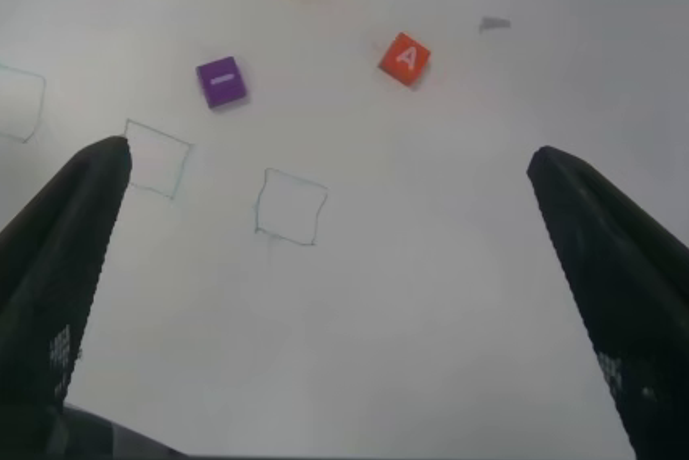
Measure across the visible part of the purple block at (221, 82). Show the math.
Real size ≈ 3.1 cm
Endpoints: (215, 62), (228, 102)
Apparent size = sqrt((228 - 215)^2 + (102 - 62)^2) = 42 px
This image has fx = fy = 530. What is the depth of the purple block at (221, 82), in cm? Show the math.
Distance from the camera = focal length * real size / apparent size = 530 * 3.1 / 42 = 39.1 cm
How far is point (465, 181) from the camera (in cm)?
42.4
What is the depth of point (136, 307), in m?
0.380
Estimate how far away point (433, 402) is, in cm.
40.0
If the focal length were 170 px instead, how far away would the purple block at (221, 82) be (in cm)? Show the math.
Distance from the camera = focal length * real size / apparent size = 170 * 3.1 / 42 = 12.5 cm
